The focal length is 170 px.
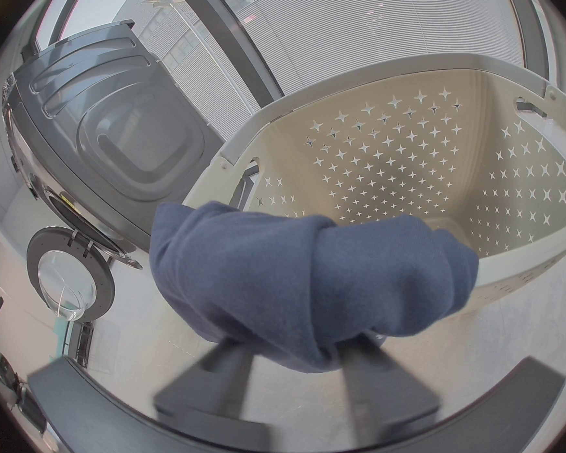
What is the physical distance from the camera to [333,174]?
294 mm

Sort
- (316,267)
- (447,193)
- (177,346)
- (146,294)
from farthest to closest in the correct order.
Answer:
(146,294)
(177,346)
(447,193)
(316,267)

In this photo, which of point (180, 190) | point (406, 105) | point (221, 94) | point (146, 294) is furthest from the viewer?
point (146, 294)

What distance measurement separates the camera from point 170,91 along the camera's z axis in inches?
12.56

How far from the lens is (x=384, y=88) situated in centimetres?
16.2

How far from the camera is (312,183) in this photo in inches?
12.04

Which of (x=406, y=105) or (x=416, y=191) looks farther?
(x=416, y=191)

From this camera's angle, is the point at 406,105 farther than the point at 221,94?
No

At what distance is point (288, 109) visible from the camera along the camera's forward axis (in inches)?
8.46

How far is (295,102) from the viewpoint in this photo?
0.205m

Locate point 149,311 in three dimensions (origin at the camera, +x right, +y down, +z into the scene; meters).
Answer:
(-0.749, 0.472, 0.735)

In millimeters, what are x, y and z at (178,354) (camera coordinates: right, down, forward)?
(-396, 475, 475)

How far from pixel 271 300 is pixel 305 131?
258mm

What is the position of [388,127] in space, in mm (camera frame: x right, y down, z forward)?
(156, -149, 202)

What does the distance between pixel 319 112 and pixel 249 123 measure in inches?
4.04

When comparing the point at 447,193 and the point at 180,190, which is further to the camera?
the point at 180,190

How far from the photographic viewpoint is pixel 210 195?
152mm

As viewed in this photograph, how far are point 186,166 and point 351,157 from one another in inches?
14.38

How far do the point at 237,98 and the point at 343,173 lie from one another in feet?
2.421

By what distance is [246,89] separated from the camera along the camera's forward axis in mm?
644

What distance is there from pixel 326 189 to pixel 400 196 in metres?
0.157

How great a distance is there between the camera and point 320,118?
0.719 ft

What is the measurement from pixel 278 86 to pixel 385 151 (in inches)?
26.54
